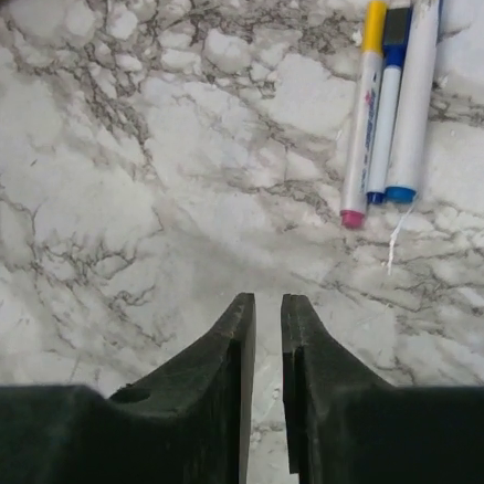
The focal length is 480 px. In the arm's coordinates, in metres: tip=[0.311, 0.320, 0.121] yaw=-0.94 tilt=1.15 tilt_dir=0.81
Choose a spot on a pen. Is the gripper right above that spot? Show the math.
Pen: pixel (372, 60)
Where the gripper would land: (353, 326)
Gap right in the picture ≈ 0.020 m
Gap up in the picture ≈ 0.136 m
Picture right, in the arm's axes = (cos(yaw), sin(yaw)) = (cos(-0.94), sin(-0.94)) = (0.590, -0.808)
Picture up, in the arm's axes = (-sin(yaw), cos(yaw)) = (0.808, 0.590)
Move = gap right × picture right + gap up × picture up = 0.020 × (0.590, -0.808) + 0.136 × (0.808, 0.590) = (0.122, 0.064) m
New position = tip + move = (0.311, 0.320) + (0.122, 0.064) = (0.433, 0.384) m
Length of the move = √(0.122² + 0.064²) = 0.138 m
Lined up (within 0.02 m)? 0.138 ≥ 0.02, so no
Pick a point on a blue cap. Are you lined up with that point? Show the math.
Blue cap: pixel (401, 195)
Where the gripper would land: (353, 326)
Gap right in the picture ≈ 0.030 m
Gap up in the picture ≈ 0.061 m
Picture right, in the arm's axes = (cos(yaw), sin(yaw)) = (cos(-0.94), sin(-0.94)) = (0.590, -0.808)
Picture up, in the arm's axes = (-sin(yaw), cos(yaw)) = (0.808, 0.590)
Move = gap right × picture right + gap up × picture up = 0.030 × (0.590, -0.808) + 0.061 × (0.808, 0.590) = (0.067, 0.012) m
New position = tip + move = (0.311, 0.320) + (0.067, 0.012) = (0.378, 0.332) m
Length of the move = √(0.067² + 0.012²) = 0.068 m
Lined up (within 0.02 m)? 0.068 ≥ 0.02, so no
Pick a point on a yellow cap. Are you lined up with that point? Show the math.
Yellow cap: pixel (376, 16)
Where the gripper would land: (353, 326)
Gap right in the picture ≈ 0.024 m
Gap up in the picture ≈ 0.161 m
Picture right, in the arm's axes = (cos(yaw), sin(yaw)) = (cos(-0.94), sin(-0.94)) = (0.590, -0.808)
Picture up, in the arm's axes = (-sin(yaw), cos(yaw)) = (0.808, 0.590)
Move = gap right × picture right + gap up × picture up = 0.024 × (0.590, -0.808) + 0.161 × (0.808, 0.590) = (0.144, 0.076) m
New position = tip + move = (0.311, 0.320) + (0.144, 0.076) = (0.455, 0.396) m
Length of the move = √(0.144² + 0.076²) = 0.163 m
Lined up (within 0.02 m)? 0.163 ≥ 0.02, so no
